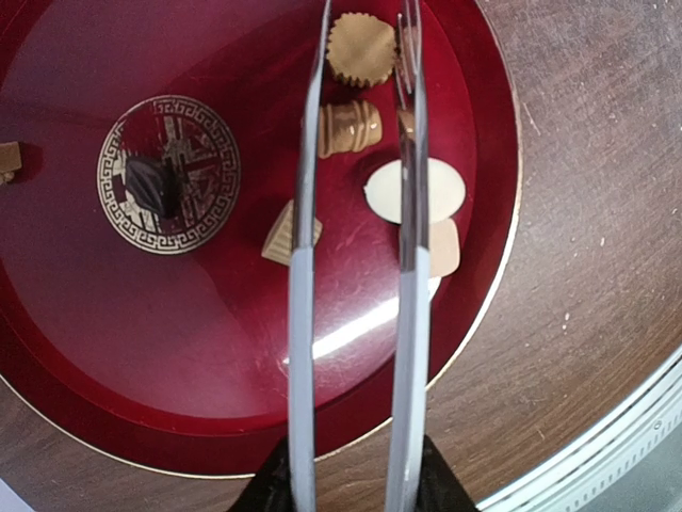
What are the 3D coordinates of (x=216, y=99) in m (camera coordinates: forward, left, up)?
(0.133, 0.056, 0.070)

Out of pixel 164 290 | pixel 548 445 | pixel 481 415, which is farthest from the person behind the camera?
pixel 548 445

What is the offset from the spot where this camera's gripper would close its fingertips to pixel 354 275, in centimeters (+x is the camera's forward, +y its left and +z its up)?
(6.9, -0.1, 4.9)

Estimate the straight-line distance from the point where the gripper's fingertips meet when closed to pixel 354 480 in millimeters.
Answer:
139

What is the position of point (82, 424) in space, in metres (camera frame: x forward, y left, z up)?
(0.150, 0.151, -0.088)

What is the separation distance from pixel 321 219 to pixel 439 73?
0.085m

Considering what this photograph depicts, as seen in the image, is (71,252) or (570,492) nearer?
(71,252)

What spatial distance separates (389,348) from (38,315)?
194 mm

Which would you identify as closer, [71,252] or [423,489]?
[423,489]

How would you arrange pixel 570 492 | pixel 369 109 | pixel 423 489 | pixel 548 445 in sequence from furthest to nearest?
pixel 570 492
pixel 548 445
pixel 369 109
pixel 423 489

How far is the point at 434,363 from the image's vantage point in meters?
0.158

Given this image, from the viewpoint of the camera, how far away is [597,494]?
26.1 centimetres

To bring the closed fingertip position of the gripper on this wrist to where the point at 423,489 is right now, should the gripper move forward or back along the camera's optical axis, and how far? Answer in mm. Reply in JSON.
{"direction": "back", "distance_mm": 25}

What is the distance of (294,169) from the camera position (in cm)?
14.6

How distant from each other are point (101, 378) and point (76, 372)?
18 mm

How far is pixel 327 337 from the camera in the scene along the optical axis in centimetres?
16.9

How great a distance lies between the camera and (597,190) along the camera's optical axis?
0.171m

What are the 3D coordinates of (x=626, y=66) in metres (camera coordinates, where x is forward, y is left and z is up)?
(0.153, -0.170, 0.123)

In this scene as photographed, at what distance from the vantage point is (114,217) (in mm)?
139

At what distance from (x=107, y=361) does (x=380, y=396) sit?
0.147m

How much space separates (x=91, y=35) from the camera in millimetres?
115

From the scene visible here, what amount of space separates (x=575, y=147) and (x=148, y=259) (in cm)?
22.6

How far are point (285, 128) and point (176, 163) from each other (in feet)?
0.162

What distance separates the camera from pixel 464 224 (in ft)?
0.522

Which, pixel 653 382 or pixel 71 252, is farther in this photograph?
pixel 653 382

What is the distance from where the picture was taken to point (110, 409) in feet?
0.539

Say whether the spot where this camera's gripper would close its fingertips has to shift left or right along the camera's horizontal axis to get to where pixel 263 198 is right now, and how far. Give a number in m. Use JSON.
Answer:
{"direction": "left", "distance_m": 0.038}
